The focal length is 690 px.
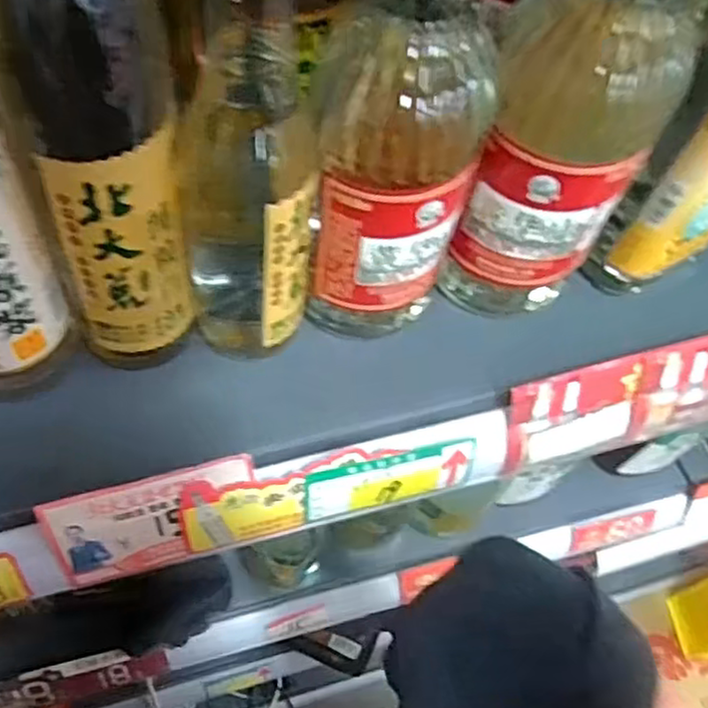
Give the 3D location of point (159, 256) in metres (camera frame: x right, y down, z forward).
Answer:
(-0.083, -0.041, 0.289)

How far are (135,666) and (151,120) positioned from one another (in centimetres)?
50.1

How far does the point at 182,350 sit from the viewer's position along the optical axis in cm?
35.7

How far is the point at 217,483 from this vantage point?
30.8 centimetres

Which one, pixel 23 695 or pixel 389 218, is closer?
pixel 389 218

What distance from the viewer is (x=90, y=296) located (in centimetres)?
29.6

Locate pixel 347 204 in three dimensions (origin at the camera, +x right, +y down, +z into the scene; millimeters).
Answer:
(-5, -61, 301)

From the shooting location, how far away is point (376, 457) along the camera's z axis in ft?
1.11

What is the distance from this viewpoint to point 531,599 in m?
0.33

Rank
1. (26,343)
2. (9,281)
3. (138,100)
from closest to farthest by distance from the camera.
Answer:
(138,100) → (9,281) → (26,343)

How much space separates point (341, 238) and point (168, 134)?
0.296ft

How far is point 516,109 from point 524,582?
218 millimetres

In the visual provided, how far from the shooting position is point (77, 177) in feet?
0.80

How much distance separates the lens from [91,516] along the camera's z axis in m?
0.29

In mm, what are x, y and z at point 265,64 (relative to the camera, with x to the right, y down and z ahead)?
(-34, -102, 261)

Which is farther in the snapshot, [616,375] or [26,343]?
[616,375]

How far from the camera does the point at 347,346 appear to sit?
0.38 metres

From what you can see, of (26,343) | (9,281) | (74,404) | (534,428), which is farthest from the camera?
(534,428)

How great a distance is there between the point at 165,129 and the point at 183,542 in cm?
18.4

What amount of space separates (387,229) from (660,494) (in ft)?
1.82

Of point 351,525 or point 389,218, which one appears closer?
point 389,218

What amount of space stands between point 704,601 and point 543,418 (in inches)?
43.07

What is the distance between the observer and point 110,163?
0.24m
